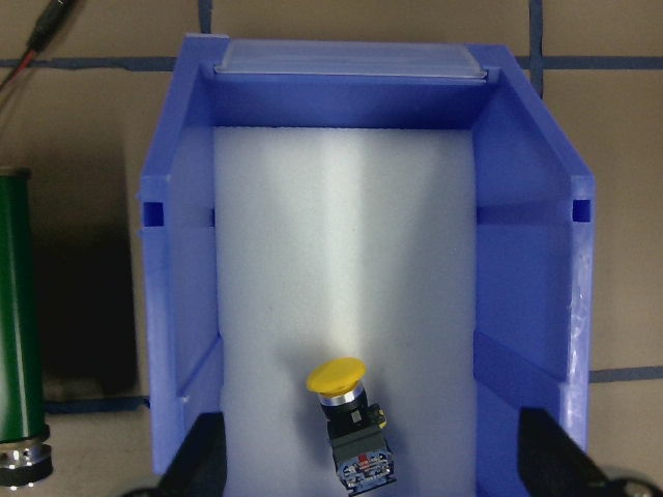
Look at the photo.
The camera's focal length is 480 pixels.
Q: Within 1.6 centimeters, is the end effector aimed at the yellow-capped button at 337,377? Reply YES or NO.
A: NO.
Q: would 20 centimeters of forward travel leave the gripper short of the yellow-capped button at 337,377
Reply YES or NO.
A: NO.
